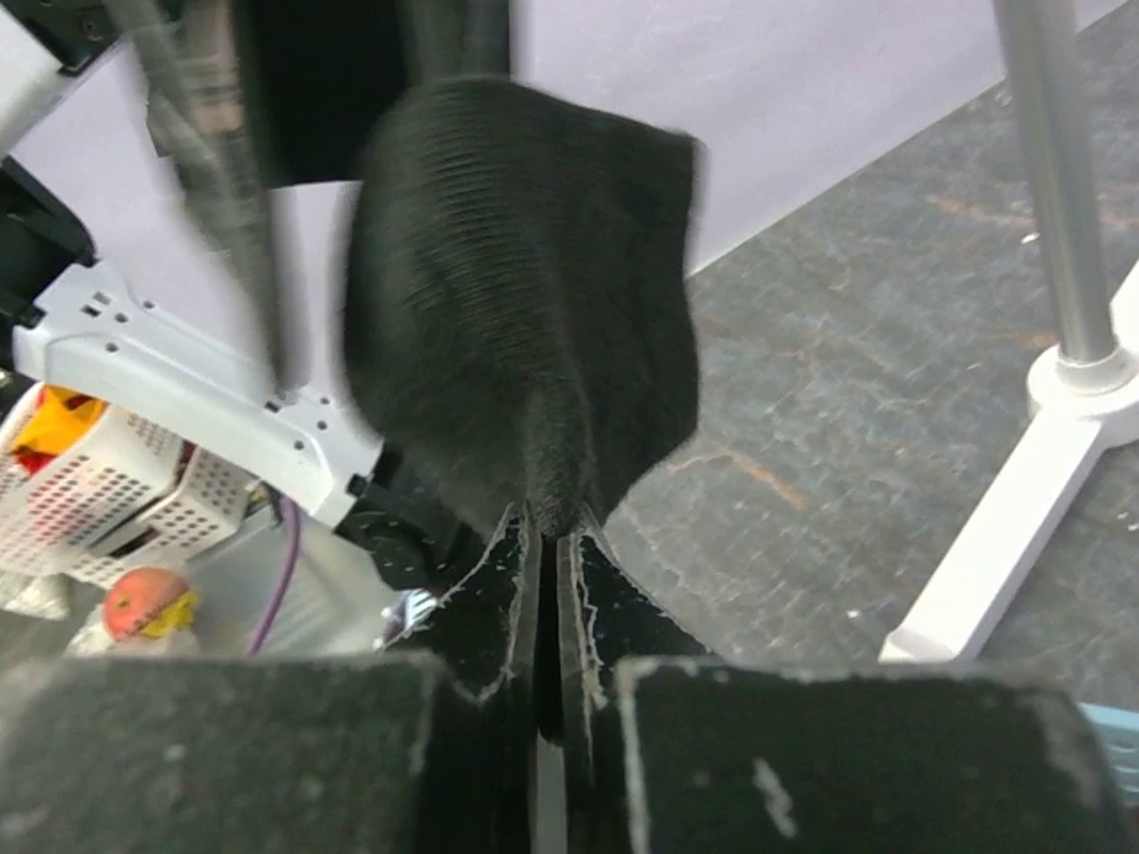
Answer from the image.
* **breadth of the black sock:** 6.8 cm
